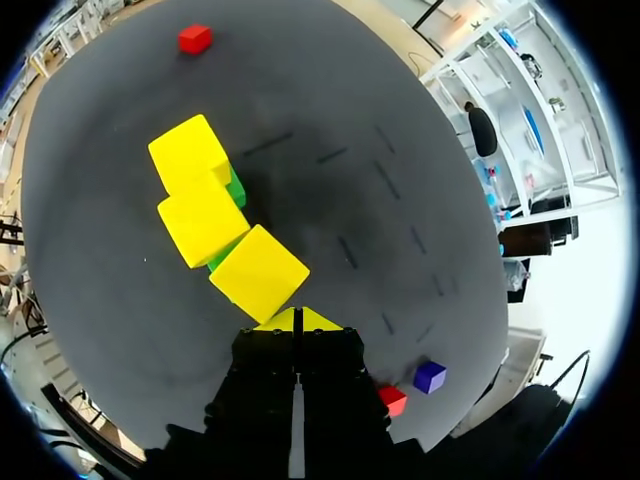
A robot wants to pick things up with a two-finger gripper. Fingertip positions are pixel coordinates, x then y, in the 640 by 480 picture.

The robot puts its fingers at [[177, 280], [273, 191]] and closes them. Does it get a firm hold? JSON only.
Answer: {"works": true}

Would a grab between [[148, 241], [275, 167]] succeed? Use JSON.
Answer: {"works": true}

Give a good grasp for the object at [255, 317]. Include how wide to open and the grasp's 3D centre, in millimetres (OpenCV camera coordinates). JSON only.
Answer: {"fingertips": [[176, 255], [264, 196]], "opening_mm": 59, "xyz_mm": [-46, -4, 106]}

